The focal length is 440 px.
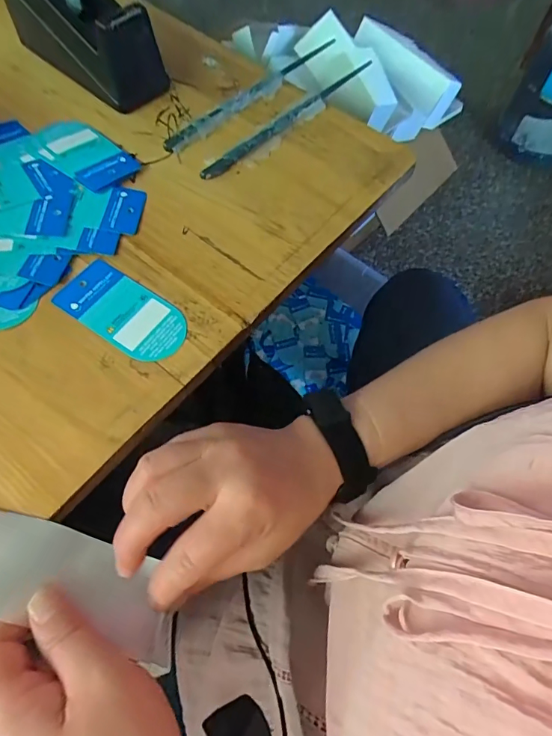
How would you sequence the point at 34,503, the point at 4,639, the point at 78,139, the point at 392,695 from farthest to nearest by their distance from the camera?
the point at 78,139
the point at 34,503
the point at 4,639
the point at 392,695

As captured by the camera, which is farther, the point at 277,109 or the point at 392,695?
the point at 277,109

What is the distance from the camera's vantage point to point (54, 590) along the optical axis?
0.759ft

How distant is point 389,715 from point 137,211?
1.150 feet

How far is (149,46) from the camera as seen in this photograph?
38.6 centimetres

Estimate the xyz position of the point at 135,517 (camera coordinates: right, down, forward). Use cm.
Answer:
(-7.1, 7.6, 22.4)

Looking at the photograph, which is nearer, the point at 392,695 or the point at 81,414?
the point at 392,695

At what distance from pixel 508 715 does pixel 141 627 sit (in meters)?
0.176

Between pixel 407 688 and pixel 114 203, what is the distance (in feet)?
1.170

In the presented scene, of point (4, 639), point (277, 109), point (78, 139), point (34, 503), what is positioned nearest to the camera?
point (4, 639)

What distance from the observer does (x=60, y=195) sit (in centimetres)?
33.9

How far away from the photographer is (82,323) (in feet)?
0.982

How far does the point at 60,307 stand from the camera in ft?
0.996

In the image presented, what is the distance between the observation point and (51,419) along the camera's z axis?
27.1cm

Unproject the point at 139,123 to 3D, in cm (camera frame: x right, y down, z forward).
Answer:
(-12.2, -21.9, 39.5)

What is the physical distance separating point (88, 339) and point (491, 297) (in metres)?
1.215

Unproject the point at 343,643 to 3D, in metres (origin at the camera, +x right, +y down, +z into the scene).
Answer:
(0.039, 0.160, 0.256)

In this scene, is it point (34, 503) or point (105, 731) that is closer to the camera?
point (105, 731)

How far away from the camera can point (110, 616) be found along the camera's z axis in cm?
23.6

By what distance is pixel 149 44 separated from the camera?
15.15 inches

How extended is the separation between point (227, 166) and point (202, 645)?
1.371 ft

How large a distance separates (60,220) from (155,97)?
0.567 ft

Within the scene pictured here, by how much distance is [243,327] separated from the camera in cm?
30.5
